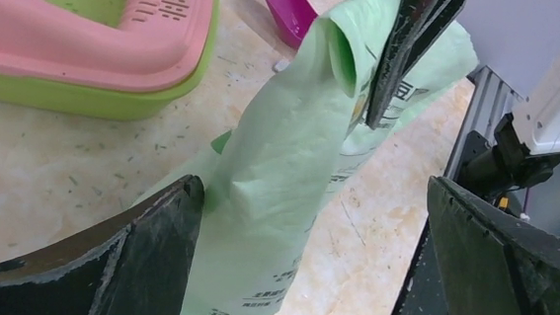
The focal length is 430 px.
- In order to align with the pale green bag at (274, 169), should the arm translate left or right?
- Left.
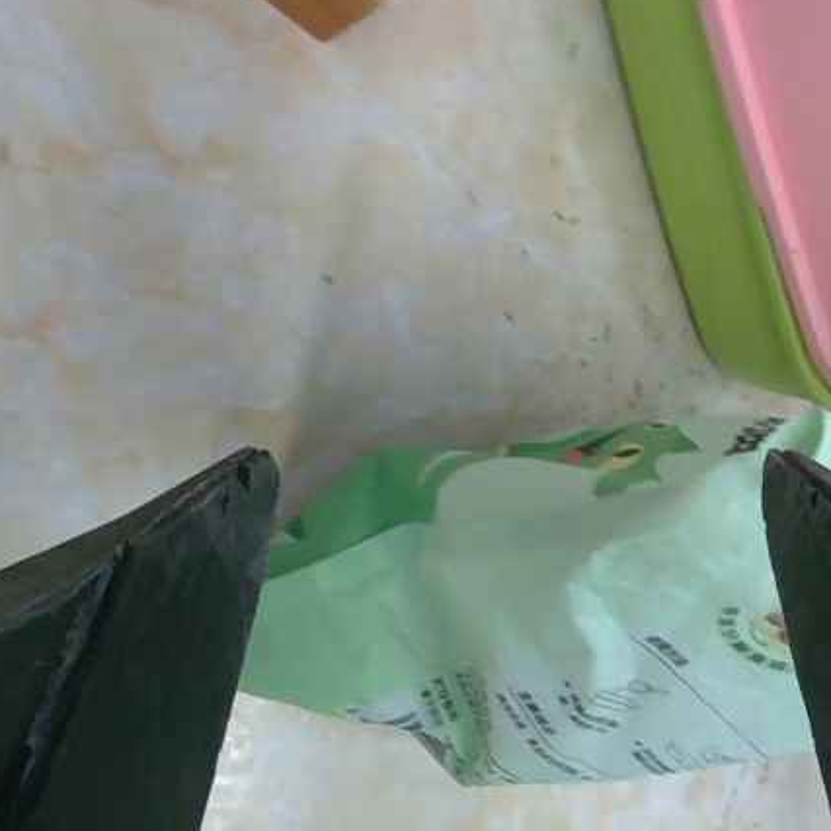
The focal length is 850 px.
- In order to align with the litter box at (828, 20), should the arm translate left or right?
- Right.
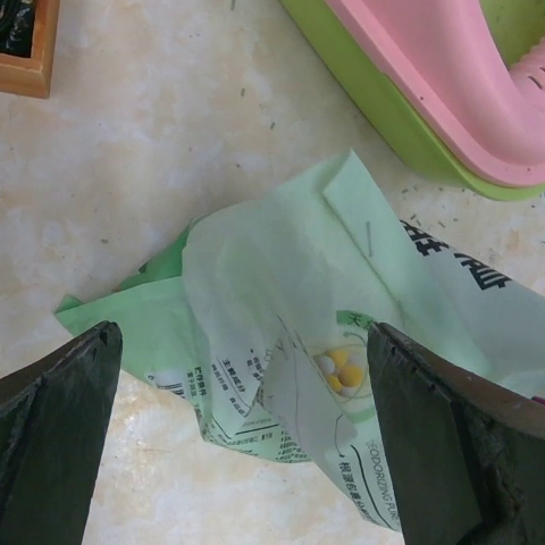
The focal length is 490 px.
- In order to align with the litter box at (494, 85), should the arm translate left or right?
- Right.
